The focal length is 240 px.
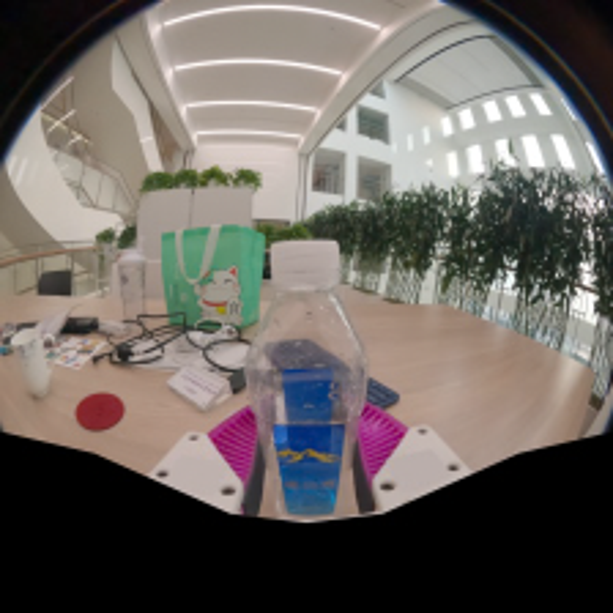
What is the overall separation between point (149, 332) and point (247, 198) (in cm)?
262.5

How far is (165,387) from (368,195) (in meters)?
7.148

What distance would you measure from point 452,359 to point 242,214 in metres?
2.771

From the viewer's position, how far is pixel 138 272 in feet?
1.660

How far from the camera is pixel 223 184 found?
2.646 m

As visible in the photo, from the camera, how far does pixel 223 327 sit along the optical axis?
0.484 meters

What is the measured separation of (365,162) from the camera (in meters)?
6.004

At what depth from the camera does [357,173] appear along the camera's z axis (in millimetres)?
6244

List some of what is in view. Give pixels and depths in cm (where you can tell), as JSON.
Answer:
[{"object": "wooden table", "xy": [480, 357], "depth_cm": 49.4}, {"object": "red round lid", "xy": [102, 411]}, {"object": "green-and-white bag", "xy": [212, 275], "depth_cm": 54.1}, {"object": "clear plastic water bottle", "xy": [305, 370]}]

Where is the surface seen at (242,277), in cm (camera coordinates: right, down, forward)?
(-15.7, -6.5, 55.4)

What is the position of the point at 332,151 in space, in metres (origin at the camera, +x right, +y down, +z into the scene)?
(0.767, -4.807, 6.359)

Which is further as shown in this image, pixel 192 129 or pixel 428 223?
pixel 192 129

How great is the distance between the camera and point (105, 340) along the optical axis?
1.325ft

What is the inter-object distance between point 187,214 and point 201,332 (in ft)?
8.612

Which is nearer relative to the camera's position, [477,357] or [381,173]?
[477,357]

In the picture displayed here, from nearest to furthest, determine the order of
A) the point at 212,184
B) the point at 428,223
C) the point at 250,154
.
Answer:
the point at 428,223 < the point at 212,184 < the point at 250,154

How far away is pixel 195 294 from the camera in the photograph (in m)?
0.547

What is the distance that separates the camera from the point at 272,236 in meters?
2.869
